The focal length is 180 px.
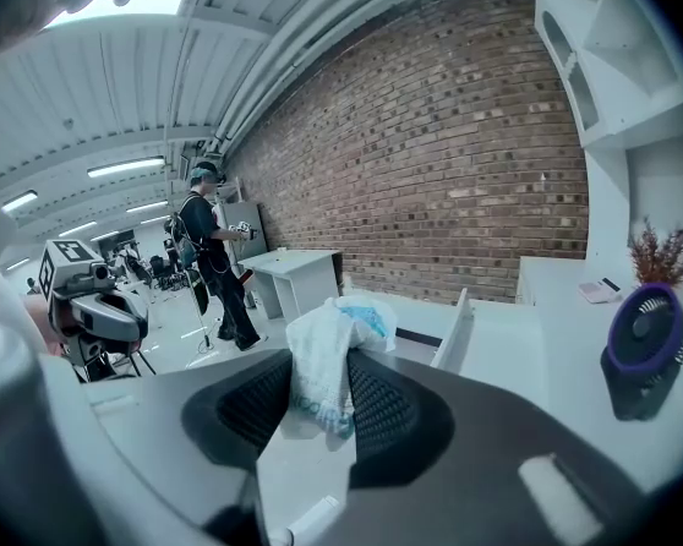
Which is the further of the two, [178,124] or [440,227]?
[178,124]

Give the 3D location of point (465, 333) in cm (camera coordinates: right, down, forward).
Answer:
(44.2, 21.7, 58.5)

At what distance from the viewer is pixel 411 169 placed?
3.532ft

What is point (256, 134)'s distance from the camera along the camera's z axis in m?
1.97

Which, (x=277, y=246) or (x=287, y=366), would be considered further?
(x=277, y=246)

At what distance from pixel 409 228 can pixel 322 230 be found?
2.894ft

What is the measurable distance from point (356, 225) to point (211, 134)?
280.1cm

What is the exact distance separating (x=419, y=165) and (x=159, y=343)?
342.4cm

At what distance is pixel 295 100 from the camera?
4.557 feet

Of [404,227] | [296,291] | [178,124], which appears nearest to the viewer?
[404,227]

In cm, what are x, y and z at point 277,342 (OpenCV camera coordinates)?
(-61.9, 68.7, 168.6)

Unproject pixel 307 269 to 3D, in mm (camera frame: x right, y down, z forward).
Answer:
(-274, -24, 1481)

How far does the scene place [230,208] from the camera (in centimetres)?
213.9

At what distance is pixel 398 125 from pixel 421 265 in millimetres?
973

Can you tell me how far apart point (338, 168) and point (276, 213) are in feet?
3.94

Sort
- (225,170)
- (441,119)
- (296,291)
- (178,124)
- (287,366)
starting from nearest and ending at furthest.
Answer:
1. (287,366)
2. (441,119)
3. (296,291)
4. (178,124)
5. (225,170)

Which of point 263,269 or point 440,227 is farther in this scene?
point 263,269

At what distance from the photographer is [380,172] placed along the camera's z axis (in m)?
1.22

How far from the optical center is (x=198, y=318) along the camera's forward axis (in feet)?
7.61

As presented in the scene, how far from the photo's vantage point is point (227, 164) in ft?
9.49

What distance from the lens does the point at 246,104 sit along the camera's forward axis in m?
1.44

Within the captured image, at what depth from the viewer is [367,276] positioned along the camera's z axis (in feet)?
5.38

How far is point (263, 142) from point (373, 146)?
5.427 feet
